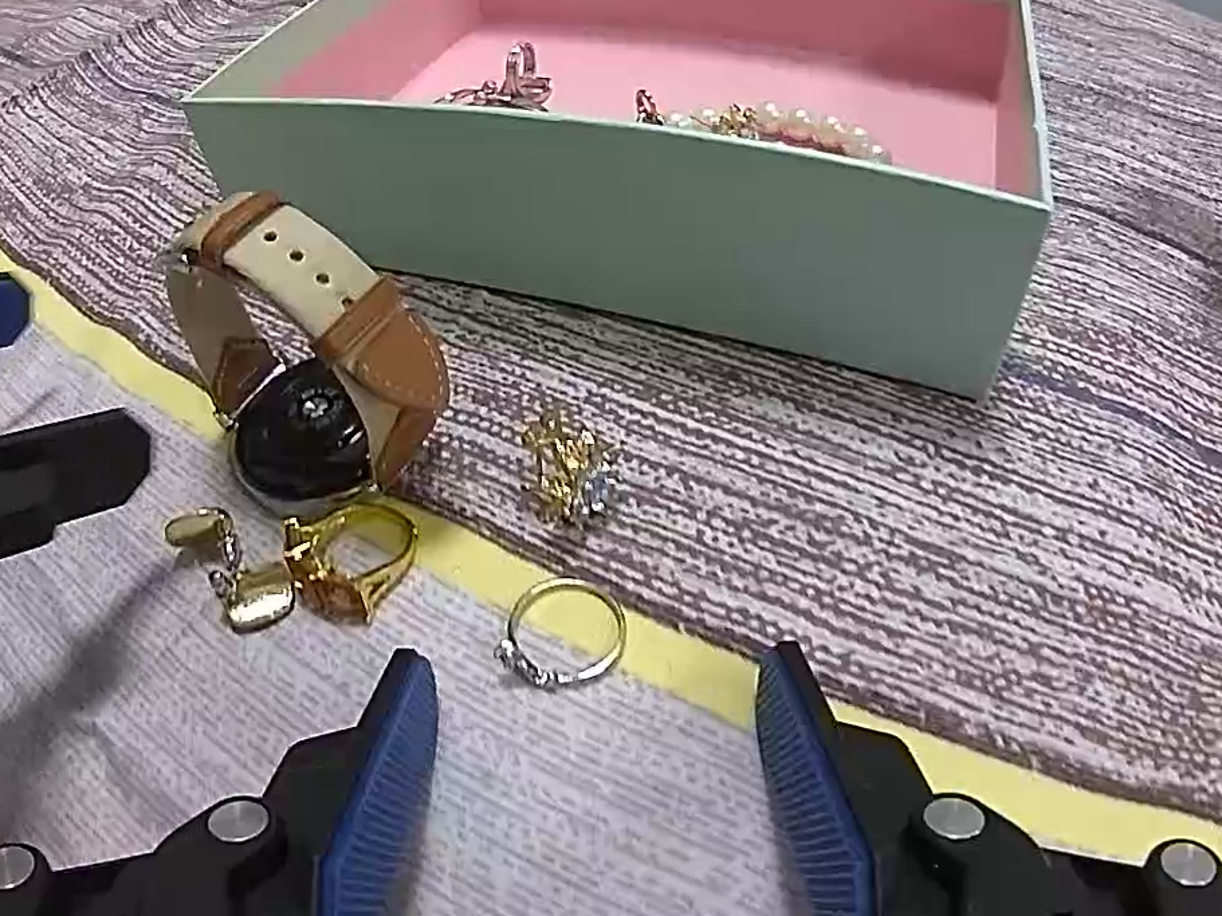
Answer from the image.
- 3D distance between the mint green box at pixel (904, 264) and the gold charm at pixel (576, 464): 7.0cm
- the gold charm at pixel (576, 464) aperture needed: 2.2cm
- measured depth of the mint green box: 14.1cm
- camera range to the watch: 15.7cm
